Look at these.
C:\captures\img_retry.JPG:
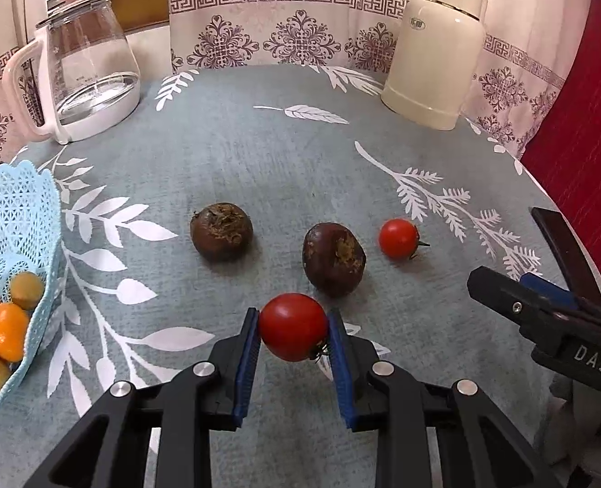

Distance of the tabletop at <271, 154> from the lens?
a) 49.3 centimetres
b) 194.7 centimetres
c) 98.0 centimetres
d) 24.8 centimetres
d
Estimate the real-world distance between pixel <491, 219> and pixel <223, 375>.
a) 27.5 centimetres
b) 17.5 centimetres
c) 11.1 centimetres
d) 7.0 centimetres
a
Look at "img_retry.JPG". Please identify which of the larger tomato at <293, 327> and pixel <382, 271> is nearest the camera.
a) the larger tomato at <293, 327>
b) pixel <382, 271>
a
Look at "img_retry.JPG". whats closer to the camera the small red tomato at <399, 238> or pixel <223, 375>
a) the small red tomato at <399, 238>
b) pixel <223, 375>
b
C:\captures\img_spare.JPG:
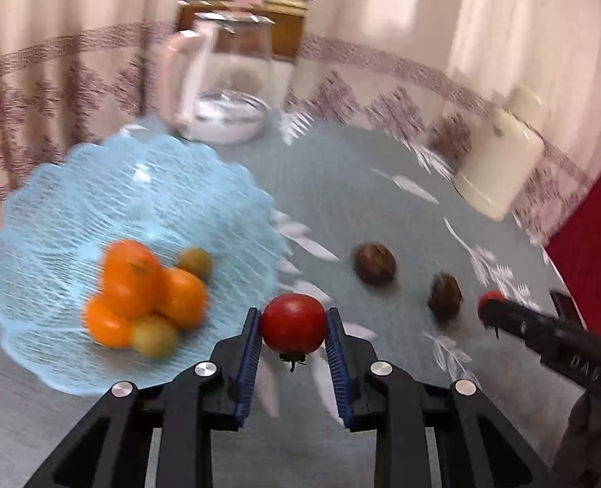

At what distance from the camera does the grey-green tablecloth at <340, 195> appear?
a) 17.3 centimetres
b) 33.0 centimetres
b
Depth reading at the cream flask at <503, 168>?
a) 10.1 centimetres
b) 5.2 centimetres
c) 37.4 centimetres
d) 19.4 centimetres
c
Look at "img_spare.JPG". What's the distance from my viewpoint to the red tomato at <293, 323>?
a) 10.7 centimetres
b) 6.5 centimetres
a
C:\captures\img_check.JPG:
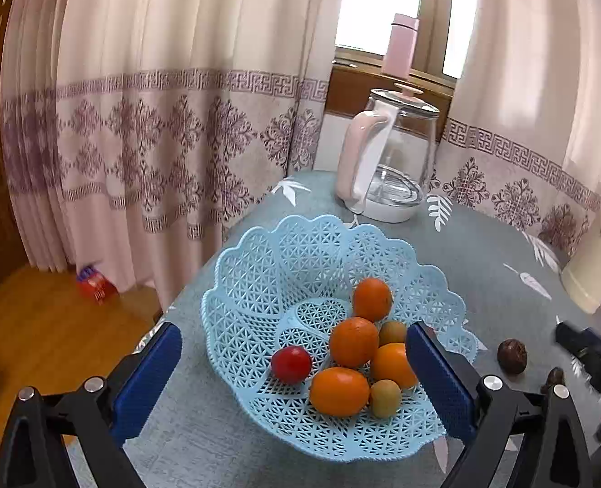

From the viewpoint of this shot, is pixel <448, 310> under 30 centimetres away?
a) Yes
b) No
a
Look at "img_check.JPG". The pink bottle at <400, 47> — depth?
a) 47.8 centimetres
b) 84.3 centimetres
a
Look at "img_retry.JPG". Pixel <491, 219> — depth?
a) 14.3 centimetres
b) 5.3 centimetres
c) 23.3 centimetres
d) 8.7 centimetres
c
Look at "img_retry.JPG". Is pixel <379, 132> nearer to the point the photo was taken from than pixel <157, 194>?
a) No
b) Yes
a
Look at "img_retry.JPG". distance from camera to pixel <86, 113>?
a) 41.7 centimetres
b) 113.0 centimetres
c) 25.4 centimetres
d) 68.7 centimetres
c
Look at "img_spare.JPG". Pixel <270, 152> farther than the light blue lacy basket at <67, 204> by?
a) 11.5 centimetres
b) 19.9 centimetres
b
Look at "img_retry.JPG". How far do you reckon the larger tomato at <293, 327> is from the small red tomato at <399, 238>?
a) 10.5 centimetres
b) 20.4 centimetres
a
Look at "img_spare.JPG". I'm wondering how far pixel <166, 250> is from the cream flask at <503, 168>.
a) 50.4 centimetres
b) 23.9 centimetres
a
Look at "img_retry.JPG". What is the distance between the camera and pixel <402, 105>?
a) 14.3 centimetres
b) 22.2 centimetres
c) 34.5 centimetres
c
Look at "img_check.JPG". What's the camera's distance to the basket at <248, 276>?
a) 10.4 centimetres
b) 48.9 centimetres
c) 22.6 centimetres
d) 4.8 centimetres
c
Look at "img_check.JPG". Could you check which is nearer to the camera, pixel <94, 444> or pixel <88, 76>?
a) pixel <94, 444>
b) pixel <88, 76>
a
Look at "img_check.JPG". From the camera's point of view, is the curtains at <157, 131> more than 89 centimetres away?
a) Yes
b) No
b
